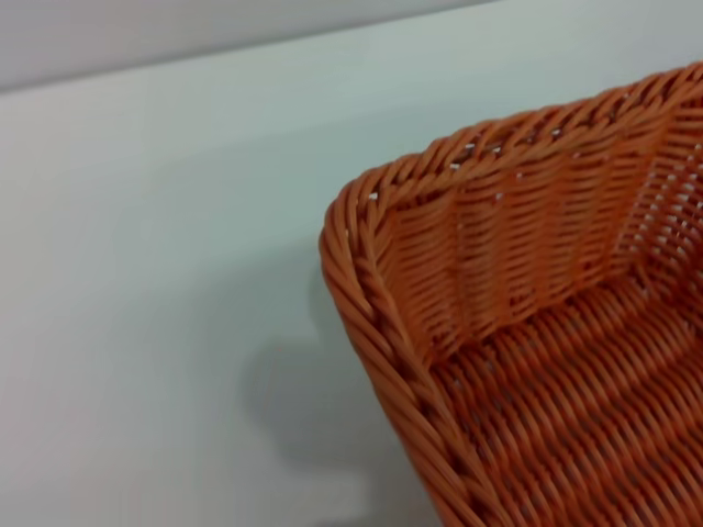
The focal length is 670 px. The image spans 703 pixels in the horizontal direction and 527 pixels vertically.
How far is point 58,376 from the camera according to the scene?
0.30 m

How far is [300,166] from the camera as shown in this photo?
35.9 cm

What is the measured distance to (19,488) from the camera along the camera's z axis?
0.28m

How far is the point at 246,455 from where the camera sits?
11.26 inches

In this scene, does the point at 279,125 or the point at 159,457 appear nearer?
the point at 159,457

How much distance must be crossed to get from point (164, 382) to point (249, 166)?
0.12 meters

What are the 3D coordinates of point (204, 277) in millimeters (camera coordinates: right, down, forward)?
(-68, 5, 328)

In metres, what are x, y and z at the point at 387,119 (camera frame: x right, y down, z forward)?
(0.024, -0.082, 0.372)

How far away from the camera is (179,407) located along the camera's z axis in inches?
11.68

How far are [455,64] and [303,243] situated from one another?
14.7 cm

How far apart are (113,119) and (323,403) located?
20.8 cm

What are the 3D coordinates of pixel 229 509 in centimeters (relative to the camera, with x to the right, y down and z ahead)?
(-4.7, 10.0, 27.5)

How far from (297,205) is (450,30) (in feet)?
0.51

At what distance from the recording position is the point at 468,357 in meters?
0.31

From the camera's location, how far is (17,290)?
1.076 ft

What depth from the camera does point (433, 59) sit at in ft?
1.29

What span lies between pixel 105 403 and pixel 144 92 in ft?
0.61

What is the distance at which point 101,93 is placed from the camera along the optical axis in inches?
15.47

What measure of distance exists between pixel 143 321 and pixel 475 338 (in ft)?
0.51

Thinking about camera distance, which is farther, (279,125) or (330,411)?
(279,125)
